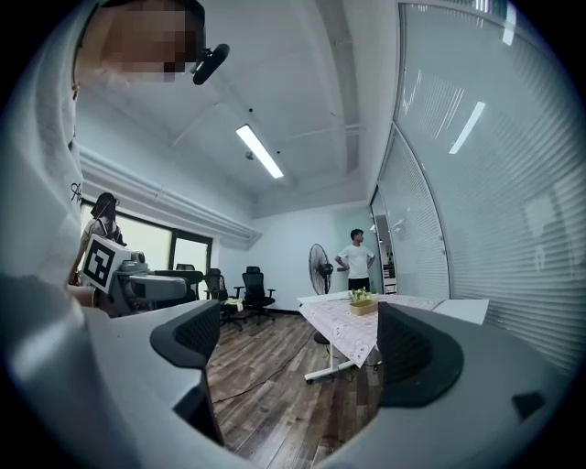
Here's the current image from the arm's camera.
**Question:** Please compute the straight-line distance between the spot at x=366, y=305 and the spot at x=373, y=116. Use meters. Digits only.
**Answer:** 2.266

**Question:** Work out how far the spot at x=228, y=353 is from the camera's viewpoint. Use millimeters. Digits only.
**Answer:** 1327

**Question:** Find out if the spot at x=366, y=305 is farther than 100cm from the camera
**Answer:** No.

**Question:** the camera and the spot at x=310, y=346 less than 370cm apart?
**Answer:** Yes.

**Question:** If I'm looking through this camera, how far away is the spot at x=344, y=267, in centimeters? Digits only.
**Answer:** 258.4

